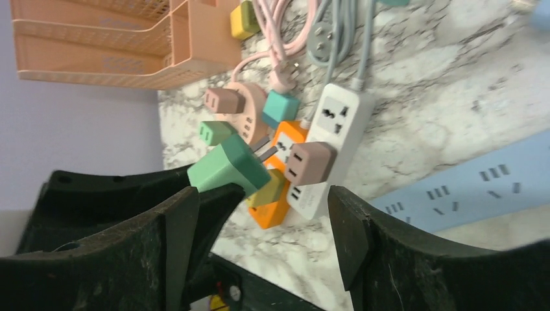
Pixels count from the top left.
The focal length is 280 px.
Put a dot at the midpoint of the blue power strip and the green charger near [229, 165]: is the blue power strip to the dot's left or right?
Right

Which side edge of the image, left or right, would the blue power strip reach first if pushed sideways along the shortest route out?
Right

